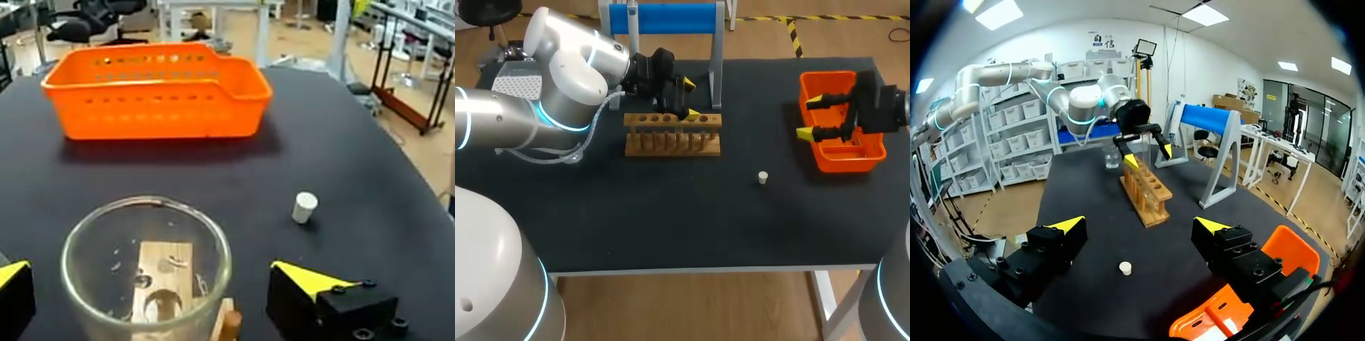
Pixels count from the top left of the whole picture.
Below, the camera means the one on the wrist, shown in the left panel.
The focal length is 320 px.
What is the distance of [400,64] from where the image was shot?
3350 millimetres

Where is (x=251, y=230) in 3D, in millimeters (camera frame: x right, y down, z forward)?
(24, 58, 316)

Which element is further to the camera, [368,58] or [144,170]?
[368,58]

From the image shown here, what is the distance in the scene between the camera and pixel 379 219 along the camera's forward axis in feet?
1.112

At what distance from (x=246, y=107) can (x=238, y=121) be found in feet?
0.080

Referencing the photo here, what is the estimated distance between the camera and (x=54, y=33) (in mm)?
1888

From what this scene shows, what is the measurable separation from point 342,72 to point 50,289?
8.194 ft

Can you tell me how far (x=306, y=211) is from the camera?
31.2 cm

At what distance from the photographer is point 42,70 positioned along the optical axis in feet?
5.344

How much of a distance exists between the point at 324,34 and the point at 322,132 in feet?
13.250

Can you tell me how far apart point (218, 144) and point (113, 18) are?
228.1 cm

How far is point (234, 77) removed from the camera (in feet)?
1.663

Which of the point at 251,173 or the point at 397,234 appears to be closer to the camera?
the point at 397,234

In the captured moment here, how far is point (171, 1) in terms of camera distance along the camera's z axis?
1.439 meters

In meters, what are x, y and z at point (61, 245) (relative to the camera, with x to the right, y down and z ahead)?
(-0.152, 0.074, 0.270)

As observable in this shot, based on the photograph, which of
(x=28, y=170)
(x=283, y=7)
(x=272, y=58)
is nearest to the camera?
(x=28, y=170)

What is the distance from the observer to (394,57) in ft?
11.709

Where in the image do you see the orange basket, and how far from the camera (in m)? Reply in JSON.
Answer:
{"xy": [156, 89], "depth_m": 0.362}
